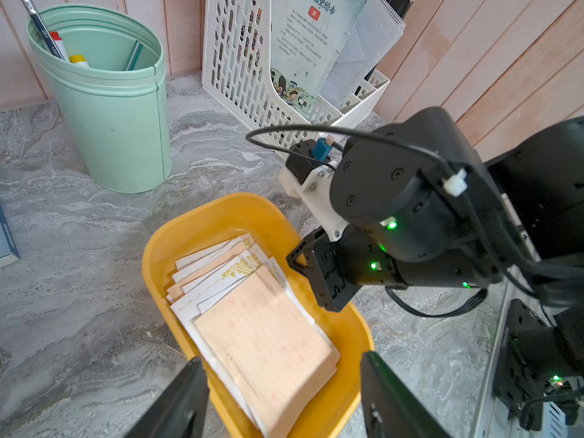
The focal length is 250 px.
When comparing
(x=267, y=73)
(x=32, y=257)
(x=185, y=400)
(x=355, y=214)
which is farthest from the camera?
(x=267, y=73)

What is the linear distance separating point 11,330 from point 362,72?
55.1 cm

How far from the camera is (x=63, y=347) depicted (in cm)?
22.1

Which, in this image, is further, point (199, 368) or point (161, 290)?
point (161, 290)

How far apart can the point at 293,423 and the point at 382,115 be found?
67.4 centimetres

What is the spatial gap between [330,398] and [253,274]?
5.96 inches

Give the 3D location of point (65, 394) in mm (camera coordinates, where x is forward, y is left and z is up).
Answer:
(206, 200, -145)

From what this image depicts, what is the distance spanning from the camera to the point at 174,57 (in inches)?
18.47

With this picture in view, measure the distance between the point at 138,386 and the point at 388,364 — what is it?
29.1 centimetres

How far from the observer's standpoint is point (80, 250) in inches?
10.50

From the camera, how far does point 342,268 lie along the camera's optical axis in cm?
22.7

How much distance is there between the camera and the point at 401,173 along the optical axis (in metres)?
0.128

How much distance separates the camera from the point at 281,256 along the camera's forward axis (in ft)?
1.035

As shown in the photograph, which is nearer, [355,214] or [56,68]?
[355,214]

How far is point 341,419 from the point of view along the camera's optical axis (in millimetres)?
221

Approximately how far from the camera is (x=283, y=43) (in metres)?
0.380

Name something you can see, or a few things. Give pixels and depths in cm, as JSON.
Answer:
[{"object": "stationery paper", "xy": [266, 334], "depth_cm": 27.8}, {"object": "yellow storage box", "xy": [204, 216], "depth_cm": 27.7}, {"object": "grey desk", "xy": [64, 311], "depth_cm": 23.5}]

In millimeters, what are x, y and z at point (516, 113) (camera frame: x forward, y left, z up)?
(523, -460, 202)
